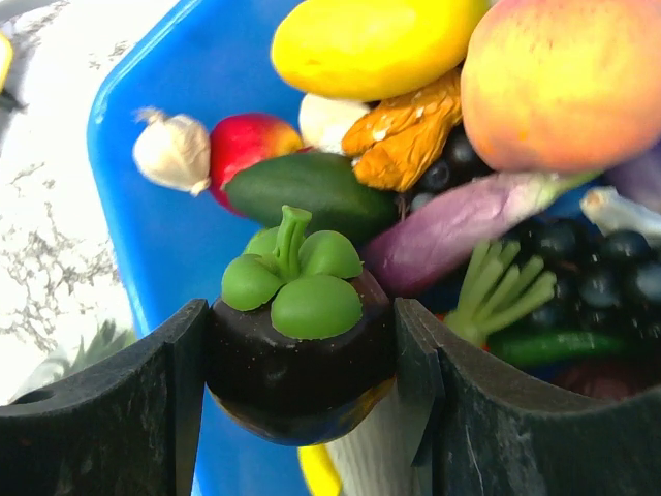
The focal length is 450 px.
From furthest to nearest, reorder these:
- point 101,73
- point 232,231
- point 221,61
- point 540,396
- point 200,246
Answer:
point 101,73 > point 232,231 > point 200,246 > point 221,61 > point 540,396

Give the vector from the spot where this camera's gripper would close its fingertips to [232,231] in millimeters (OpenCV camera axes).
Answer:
(-61, -31, 170)

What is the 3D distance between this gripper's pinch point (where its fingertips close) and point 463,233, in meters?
0.094

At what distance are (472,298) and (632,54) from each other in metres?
0.115

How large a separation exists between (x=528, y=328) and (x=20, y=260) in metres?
0.575

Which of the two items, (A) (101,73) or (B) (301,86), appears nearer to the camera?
(B) (301,86)

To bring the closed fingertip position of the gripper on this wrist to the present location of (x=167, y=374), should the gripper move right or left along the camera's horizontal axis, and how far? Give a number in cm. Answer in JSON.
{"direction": "left", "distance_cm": 2.6}

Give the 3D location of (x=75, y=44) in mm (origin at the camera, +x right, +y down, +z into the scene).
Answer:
(-290, -231, 504)

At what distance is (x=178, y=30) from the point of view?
24.8 centimetres

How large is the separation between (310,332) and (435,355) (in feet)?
0.131

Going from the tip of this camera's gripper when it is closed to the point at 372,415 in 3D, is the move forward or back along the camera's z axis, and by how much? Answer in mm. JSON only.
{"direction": "forward", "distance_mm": 65}

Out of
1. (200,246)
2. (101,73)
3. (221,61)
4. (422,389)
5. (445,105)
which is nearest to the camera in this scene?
(422,389)

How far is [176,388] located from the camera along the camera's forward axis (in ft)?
0.318

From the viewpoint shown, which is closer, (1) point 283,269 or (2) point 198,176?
(1) point 283,269

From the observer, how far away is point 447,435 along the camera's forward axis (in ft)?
0.269

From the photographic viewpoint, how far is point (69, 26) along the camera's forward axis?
51.2 cm

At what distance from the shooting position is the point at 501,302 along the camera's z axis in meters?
0.208

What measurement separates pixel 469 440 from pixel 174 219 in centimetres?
25.4

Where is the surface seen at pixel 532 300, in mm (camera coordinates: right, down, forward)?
(90, 23, 199)

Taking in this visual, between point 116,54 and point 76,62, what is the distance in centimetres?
6.9

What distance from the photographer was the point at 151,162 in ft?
0.881

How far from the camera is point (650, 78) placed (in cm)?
13.8

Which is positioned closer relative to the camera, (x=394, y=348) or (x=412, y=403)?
(x=412, y=403)

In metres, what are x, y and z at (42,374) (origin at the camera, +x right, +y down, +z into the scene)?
(-0.270, 0.119, 0.412)

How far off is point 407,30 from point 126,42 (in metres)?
0.382

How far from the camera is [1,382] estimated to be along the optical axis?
0.548 m

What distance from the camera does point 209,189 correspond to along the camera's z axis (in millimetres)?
306
